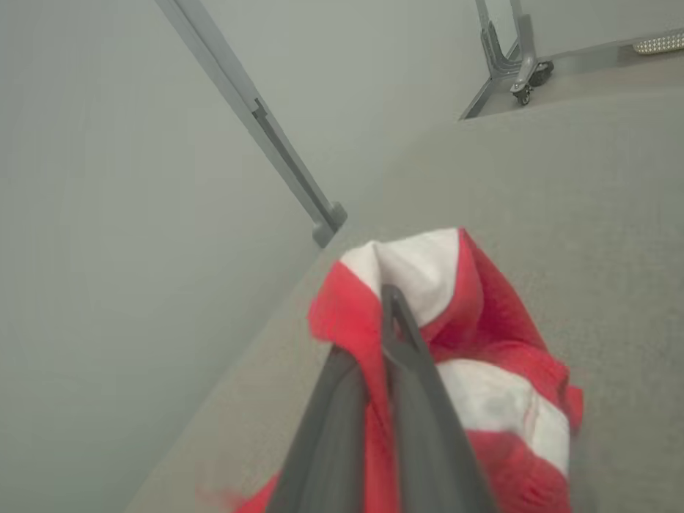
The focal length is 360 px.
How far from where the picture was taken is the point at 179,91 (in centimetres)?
59.1

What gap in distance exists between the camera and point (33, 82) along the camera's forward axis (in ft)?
1.54

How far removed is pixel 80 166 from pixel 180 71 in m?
0.21

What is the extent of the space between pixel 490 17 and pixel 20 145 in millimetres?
1301

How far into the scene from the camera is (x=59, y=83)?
489mm

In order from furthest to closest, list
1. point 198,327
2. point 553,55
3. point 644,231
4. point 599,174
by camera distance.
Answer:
point 553,55 > point 198,327 > point 599,174 > point 644,231

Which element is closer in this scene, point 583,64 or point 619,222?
point 619,222

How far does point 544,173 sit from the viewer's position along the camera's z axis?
1.163 ft

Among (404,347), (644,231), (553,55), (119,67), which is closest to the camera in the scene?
(404,347)

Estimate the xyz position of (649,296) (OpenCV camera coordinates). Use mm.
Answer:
(204, 26, 216)

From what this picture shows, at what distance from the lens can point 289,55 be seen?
0.71m

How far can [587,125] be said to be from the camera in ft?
1.23

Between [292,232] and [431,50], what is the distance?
2.236 feet

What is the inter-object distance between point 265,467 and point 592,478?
0.22m

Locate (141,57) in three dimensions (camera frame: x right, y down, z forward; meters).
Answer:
(-0.287, -0.287, 0.552)

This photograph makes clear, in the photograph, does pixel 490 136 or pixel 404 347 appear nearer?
pixel 404 347

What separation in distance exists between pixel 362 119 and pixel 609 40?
0.79 m

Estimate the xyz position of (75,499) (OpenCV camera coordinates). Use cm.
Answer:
(-38.3, 34.9, 52.5)

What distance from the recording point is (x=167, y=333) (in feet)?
1.97

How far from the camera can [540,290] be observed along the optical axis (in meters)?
0.26

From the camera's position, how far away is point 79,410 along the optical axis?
0.53 m

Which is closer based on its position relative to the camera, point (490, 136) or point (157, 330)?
point (490, 136)

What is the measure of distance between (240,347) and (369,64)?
2.252ft
